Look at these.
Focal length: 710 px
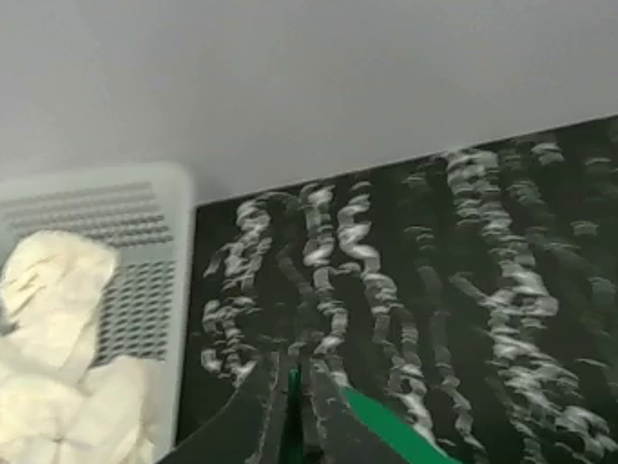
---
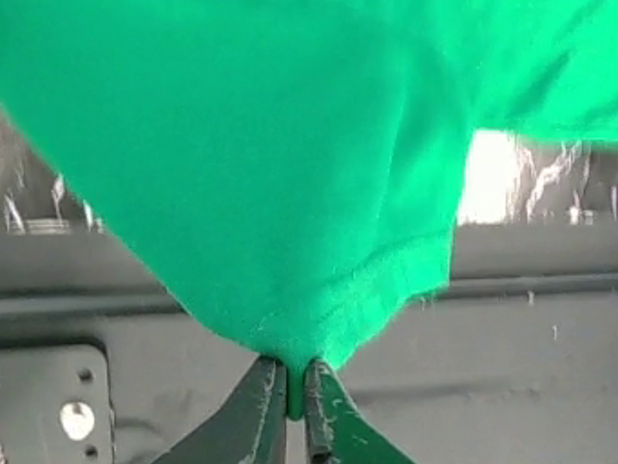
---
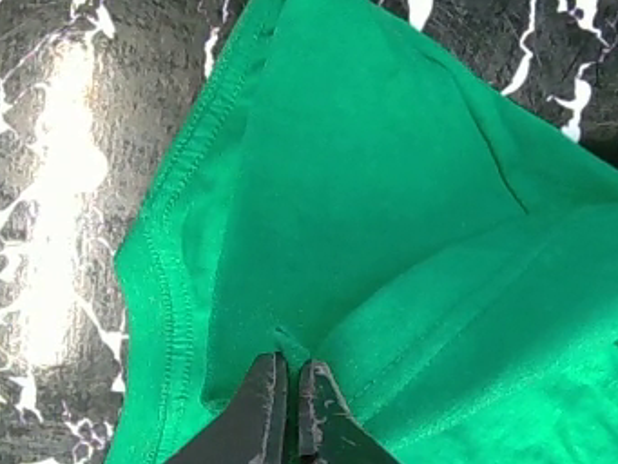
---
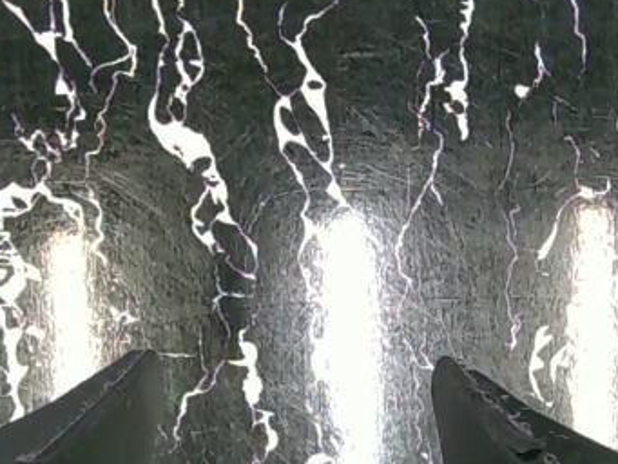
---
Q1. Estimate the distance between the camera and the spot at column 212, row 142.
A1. 31.5 cm

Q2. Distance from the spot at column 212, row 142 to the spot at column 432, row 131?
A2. 10.0 cm

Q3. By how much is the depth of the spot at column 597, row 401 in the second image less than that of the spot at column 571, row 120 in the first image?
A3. 35.0 cm

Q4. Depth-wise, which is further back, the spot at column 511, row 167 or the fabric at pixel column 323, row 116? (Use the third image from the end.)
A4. the spot at column 511, row 167

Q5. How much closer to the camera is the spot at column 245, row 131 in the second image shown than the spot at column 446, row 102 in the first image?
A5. 43.2 cm

